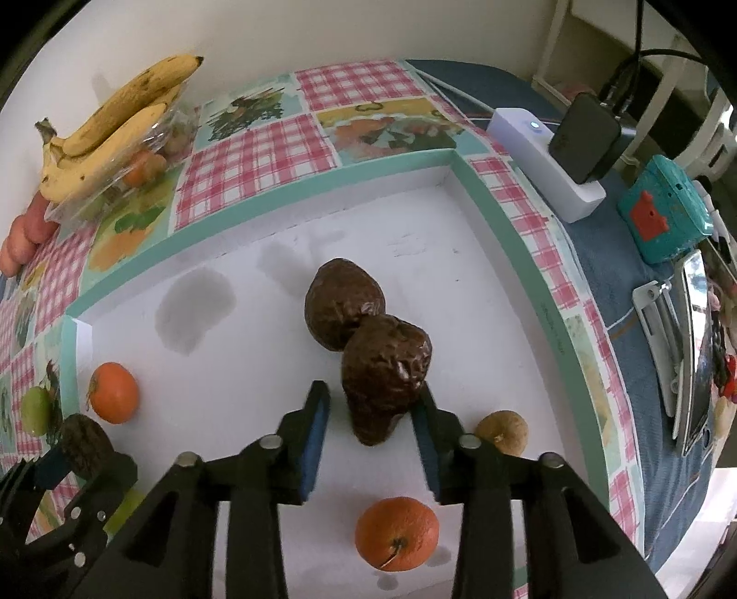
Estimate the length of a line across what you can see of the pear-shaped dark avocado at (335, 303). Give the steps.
Real span ≈ 3.4 cm
Opposite edges: (308, 328), (368, 275)
Span in the image = √((368 − 308)² + (328 − 275)²) = 80 px
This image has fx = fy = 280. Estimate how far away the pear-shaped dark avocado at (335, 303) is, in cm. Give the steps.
Depth = focal length × real span ÷ span in the image = 280 × 3.4 ÷ 80 = 11.9 cm
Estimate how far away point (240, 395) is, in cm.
12.8
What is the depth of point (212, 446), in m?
0.120
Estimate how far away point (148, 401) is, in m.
0.125
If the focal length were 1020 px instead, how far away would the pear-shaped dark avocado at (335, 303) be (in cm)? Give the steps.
Depth = focal length × real span ÷ span in the image = 1020 × 3.4 ÷ 80 = 43.4 cm
